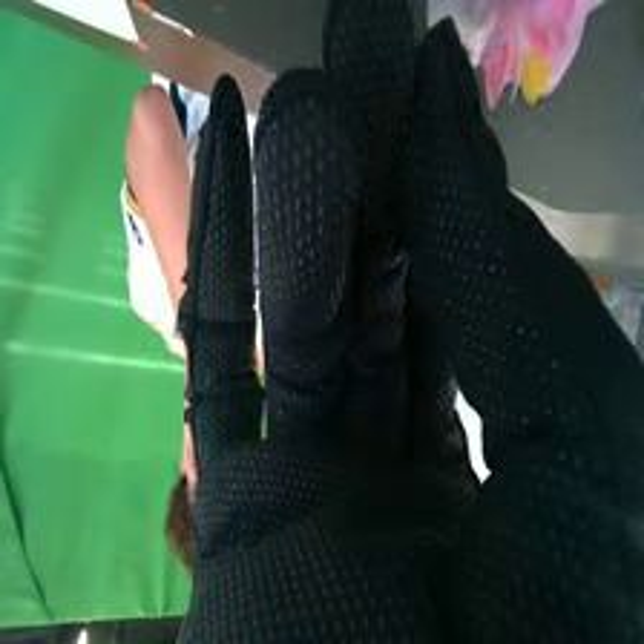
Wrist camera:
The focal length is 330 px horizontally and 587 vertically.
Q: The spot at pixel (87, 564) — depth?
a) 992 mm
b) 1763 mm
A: a
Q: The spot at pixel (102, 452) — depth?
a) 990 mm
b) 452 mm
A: a
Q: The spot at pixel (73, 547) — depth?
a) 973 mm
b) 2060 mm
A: a
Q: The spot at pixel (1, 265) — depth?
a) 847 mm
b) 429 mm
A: a
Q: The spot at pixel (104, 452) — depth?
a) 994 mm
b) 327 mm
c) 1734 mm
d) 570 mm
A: a
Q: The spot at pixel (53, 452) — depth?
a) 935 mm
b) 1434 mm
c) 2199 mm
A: a
